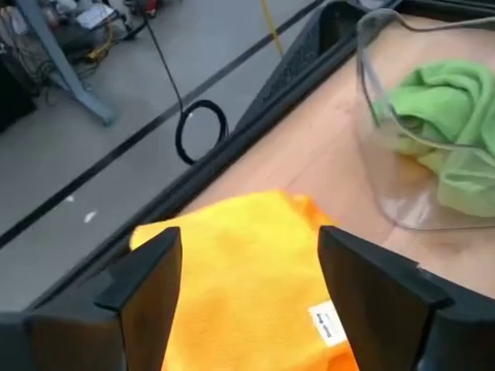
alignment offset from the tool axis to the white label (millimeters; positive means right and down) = [59, 96]
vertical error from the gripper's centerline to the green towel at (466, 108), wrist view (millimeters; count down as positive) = -26
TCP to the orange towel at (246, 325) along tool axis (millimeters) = 67
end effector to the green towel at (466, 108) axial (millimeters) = 170
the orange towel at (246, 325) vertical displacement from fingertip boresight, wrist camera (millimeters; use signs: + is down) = 93
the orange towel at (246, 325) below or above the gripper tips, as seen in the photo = below
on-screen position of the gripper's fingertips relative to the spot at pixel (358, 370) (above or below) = above
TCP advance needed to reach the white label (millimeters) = 80
